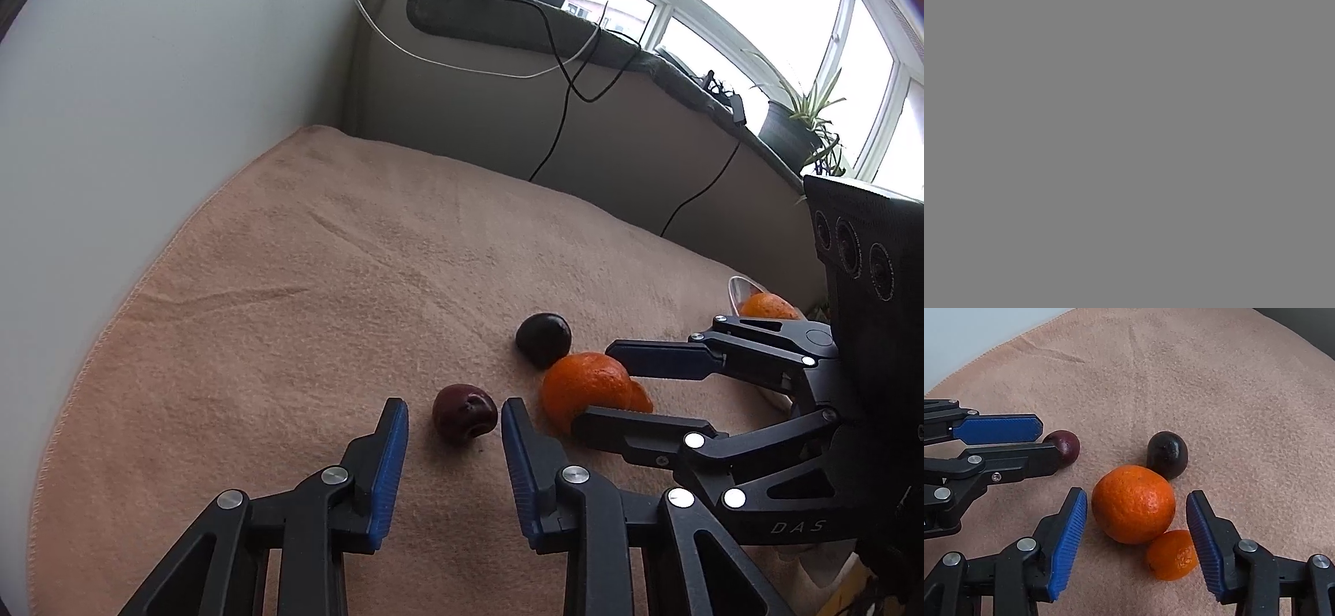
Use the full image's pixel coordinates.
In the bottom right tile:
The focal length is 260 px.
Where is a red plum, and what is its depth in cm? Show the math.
Pixel: (1065, 447)
Edges: (1054, 431), (1075, 461)
Size in the image = sqrt((1075 - 1054)^2 + (461 - 431)^2) = 37 px
Actual size ≈ 2.2 cm
Depth = focal length * actual size / size in the image = 260 * 2.2 / 37 = 15.5 cm
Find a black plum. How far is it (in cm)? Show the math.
Pixel: (1168, 455)
Edges: (1148, 442), (1186, 466)
Size in the image = sqrt((1186 - 1148)^2 + (466 - 442)^2) = 45 px
Actual size ≈ 2.5 cm
Depth = focal length * actual size / size in the image = 260 * 2.5 / 45 = 14.4 cm
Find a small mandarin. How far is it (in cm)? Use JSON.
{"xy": [1172, 555], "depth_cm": 10.6}
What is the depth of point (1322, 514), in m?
0.117
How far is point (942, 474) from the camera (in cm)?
8.7
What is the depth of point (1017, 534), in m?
0.131
